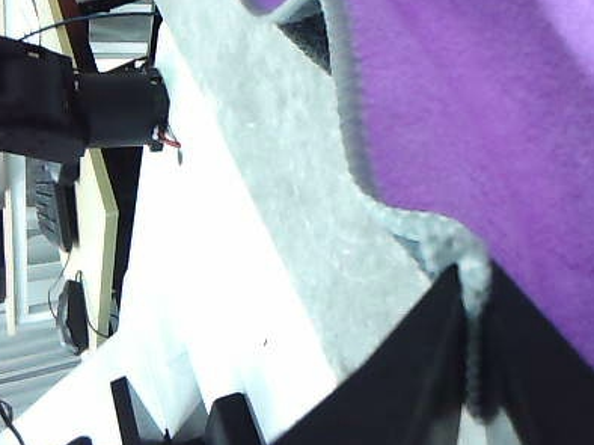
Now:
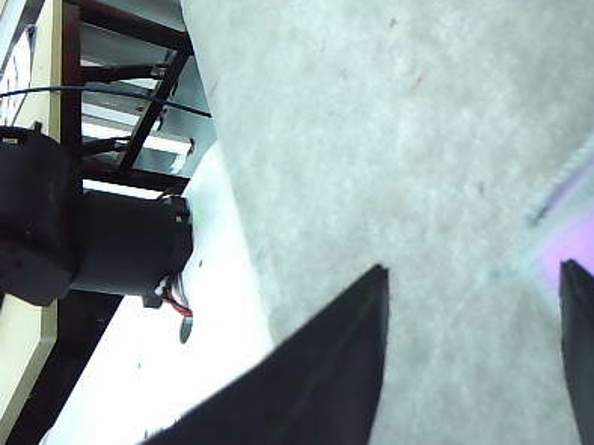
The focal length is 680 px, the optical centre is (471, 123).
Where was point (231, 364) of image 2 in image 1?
[207, 163]
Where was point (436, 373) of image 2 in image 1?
[291, 108]
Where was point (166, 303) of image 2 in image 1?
[165, 144]
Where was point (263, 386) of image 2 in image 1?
on the gripper
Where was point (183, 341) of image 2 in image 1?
[180, 164]
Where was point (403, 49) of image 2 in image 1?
out of view
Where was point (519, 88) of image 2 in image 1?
out of view
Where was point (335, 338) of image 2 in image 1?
on the gripper
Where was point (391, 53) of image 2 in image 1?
out of view
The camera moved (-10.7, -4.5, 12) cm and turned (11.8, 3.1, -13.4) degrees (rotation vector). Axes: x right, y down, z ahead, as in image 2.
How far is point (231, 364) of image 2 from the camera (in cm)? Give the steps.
Same point in image 1: (207, 163)
Lens distortion: small
Corrected for the turn = (207, 163) rotated by (-11.8, -3.1, 13.4) degrees = (138, 238)
Parallax in y = 238 - 364 = -126 px
Pixels from centre = 238 - 123 = 115 px
Depth = (focal length × move down - pixels from centre × move ahead) / parallax = (680 × (-4.5) - 115 × 12) / (-126) = (-3060 - 1380) / (-126) = -4440 / (-126) = 35.2 cm
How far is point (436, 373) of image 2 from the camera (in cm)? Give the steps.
Same point in image 1: (291, 108)
Lens distortion: small
Corrected for the turn = (291, 108) rotated by (-11.8, -3.1, 13.4) degrees = (241, 202)
Parallax in x = 241 - 436 = -195 px
Pixels from centre = 241 - 471 = -230 px
Depth = (focal length × move right - pixels from centre × move ahead) / parallax = (680 × (-10.7) - (-230) × 12) / (-195) = (-7276 - (-2760)) / (-195) = -4516 / (-195) = 23.2 cm
